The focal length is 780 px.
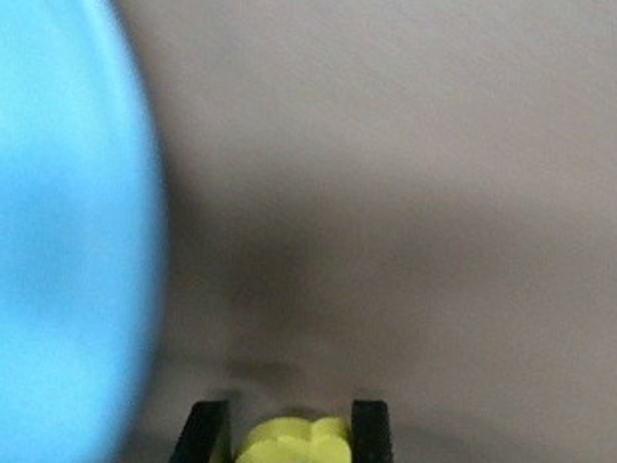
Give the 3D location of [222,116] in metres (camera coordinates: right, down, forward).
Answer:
(-0.018, -0.025, 0.165)

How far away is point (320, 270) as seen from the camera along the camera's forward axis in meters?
0.172

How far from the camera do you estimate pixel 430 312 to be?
0.173m

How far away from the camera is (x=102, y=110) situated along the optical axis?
0.513ft

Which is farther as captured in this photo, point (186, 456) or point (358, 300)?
point (358, 300)

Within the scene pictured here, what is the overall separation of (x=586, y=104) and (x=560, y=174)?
0.016 m

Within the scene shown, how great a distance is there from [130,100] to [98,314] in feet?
0.147

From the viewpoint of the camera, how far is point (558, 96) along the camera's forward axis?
162 mm

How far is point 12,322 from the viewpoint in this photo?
0.555ft

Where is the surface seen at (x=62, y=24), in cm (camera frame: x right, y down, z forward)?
(-4.9, -4.2, 15.4)

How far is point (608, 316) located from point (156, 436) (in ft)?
0.343

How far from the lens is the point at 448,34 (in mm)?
160

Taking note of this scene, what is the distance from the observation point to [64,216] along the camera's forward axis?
0.164 metres

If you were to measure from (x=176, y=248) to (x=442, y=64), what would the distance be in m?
0.070

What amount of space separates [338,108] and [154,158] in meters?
0.041

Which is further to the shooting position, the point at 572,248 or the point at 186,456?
the point at 572,248

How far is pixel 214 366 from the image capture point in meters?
0.177

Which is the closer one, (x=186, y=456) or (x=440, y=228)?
(x=186, y=456)

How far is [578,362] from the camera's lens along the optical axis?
174mm

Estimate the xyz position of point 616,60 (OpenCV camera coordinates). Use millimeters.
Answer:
(66, -36, 160)

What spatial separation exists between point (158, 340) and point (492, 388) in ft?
0.246
